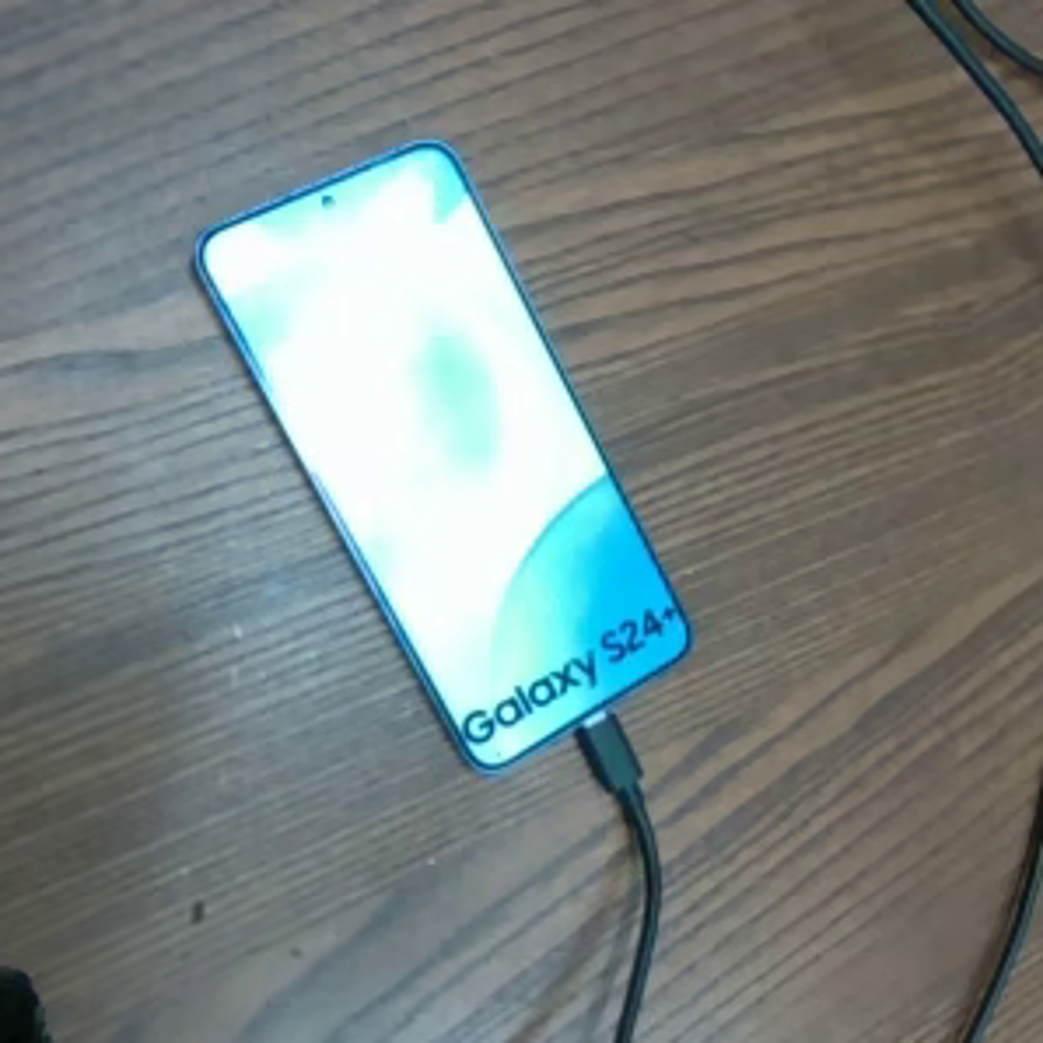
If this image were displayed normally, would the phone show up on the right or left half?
left
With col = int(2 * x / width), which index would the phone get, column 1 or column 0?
column 0
